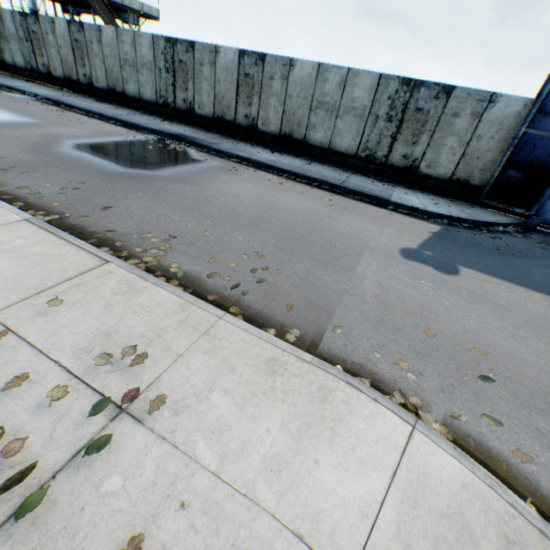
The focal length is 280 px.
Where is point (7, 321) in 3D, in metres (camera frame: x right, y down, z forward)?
(-2.70, 0.47, 2.78)

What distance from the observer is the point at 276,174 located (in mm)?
10016

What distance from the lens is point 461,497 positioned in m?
2.17

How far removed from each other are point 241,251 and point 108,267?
2.16 meters

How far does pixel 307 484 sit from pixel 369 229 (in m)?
6.17

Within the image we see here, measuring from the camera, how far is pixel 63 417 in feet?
7.07

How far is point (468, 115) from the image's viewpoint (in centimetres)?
947

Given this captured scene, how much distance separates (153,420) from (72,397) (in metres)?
0.71

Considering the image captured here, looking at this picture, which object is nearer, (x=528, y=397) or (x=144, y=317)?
(x=144, y=317)

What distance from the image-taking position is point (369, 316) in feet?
13.6

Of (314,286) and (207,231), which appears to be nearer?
(314,286)

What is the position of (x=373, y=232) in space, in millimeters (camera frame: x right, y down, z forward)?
(2494, -1078, 6969)

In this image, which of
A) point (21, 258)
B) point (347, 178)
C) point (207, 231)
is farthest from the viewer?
point (347, 178)

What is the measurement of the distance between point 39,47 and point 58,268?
22.0m

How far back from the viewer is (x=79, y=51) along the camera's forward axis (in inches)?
606

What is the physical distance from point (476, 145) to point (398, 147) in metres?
2.56

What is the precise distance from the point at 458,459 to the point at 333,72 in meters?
12.5

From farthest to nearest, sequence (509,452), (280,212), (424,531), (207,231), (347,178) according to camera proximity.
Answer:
(347,178) → (280,212) → (207,231) → (509,452) → (424,531)

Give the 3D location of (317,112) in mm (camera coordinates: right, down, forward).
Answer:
(1776, -6801, 11484)

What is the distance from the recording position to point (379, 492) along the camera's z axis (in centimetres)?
210

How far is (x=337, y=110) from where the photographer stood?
438 inches

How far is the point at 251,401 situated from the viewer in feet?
8.28

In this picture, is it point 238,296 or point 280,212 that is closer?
point 238,296
